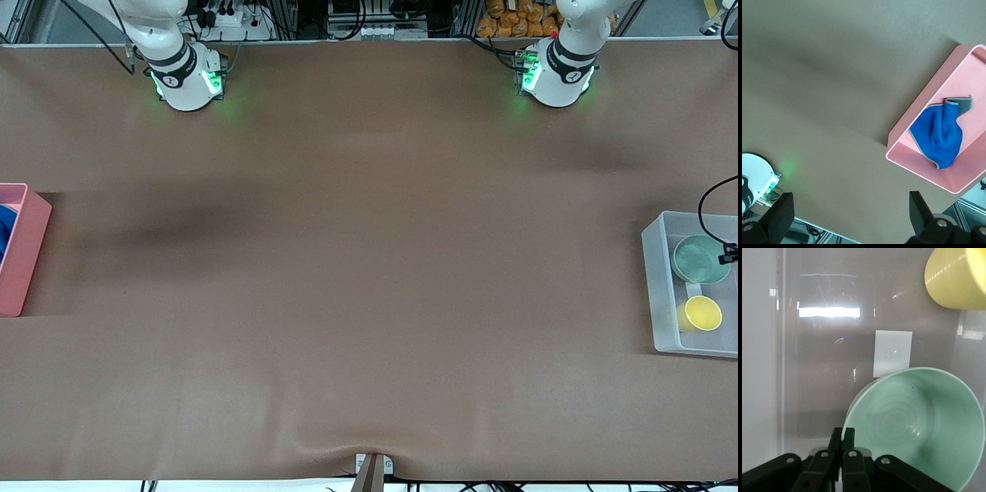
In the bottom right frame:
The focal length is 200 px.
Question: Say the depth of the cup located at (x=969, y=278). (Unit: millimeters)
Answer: 111 millimeters

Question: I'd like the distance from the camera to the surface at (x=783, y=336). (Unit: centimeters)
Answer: 18.1 centimeters

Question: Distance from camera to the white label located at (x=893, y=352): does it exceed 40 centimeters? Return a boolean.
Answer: False

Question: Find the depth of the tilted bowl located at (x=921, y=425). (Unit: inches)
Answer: 7.8 inches

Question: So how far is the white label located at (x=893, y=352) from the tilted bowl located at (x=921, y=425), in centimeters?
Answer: 7.8 centimeters

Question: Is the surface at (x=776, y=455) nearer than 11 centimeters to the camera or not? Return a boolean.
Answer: False

